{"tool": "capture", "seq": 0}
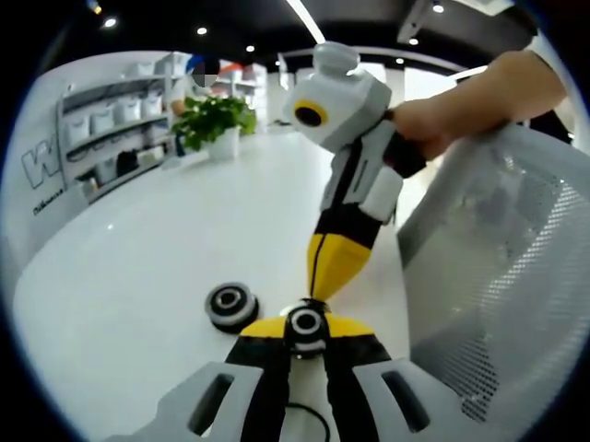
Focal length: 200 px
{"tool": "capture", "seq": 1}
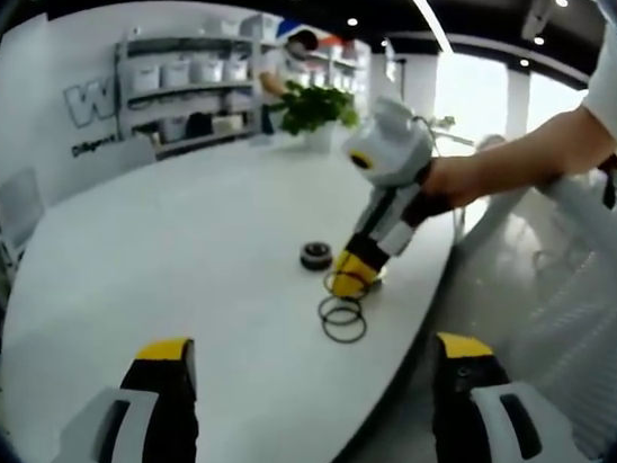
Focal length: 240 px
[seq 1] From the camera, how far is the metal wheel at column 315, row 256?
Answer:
29.8 centimeters
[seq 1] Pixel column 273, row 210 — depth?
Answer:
45.2 centimeters
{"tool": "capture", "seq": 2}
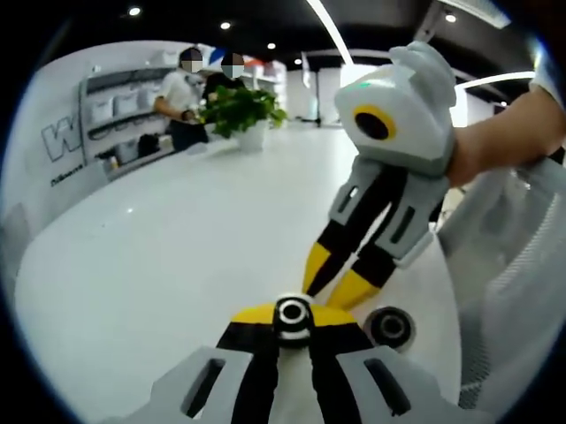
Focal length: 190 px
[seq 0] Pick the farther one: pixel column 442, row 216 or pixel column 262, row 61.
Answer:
Pixel column 262, row 61
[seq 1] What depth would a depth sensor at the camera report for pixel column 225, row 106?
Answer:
254.6 centimeters
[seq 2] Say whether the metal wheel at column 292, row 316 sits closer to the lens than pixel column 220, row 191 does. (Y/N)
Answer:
Y
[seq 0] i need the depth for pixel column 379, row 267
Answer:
18.7 centimeters
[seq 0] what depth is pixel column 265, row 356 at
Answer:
6.8 centimeters
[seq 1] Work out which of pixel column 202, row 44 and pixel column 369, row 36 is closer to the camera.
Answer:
Pixel column 202, row 44
